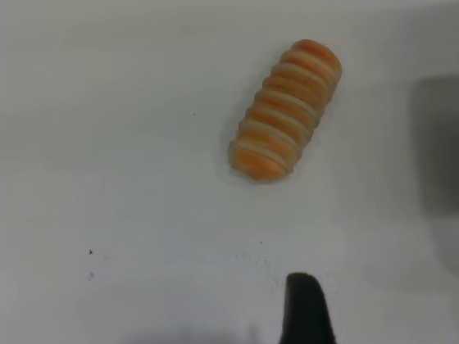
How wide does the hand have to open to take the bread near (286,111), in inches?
~2.5 inches
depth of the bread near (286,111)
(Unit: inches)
~17.9 inches
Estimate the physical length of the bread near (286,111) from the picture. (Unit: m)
~0.145 meters
